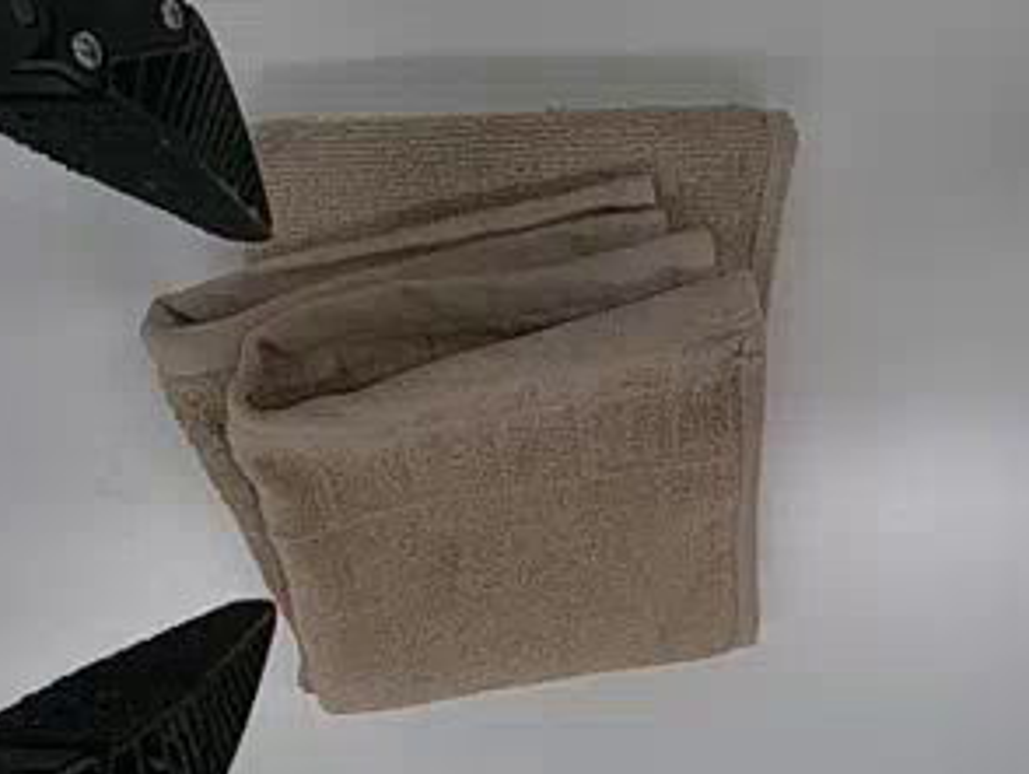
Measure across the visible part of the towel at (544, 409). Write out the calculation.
Actual size ≈ 19.3 cm
Opposite edges: (179, 420), (759, 403)
Apparent size = sqrt((759 - 179)^2 + (420 - 403)^2) = 580 px
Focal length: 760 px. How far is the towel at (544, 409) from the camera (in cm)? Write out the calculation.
Depth = focal length * actual size / apparent size = 760 * 19.3 / 580 = 25.3 cm
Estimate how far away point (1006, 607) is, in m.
0.372
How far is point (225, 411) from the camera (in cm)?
24.2
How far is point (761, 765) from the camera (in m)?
0.404
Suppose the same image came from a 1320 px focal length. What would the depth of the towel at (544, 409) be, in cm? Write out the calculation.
Depth = focal length * actual size / apparent size = 1320 * 19.3 / 580 = 43.9 cm
